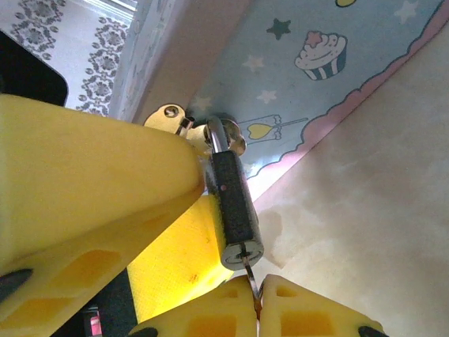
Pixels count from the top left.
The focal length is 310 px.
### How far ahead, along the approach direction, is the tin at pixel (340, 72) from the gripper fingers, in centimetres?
3.9

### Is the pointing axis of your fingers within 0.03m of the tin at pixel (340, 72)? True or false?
False

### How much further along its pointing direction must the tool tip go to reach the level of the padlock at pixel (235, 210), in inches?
0.2

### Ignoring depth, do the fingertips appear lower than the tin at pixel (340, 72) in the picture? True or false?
True

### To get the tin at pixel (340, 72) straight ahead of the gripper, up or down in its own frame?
up

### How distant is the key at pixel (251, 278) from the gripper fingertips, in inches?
0.4

